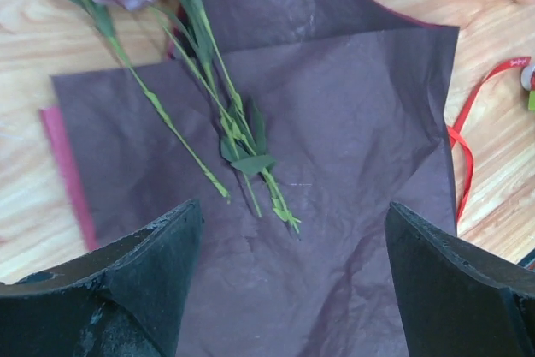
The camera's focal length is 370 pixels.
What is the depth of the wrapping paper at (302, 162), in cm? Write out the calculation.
Real span ≈ 29.5 cm
Opposite edges: (60, 162), (451, 162)
Span in the image = 451 − 60 = 391 px
Distance from the camera = focal length × real span ÷ span in the image = 370 × 29.5 ÷ 391 = 27.9 cm
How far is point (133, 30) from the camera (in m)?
0.25
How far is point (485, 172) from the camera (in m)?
0.37
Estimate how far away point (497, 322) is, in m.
0.07
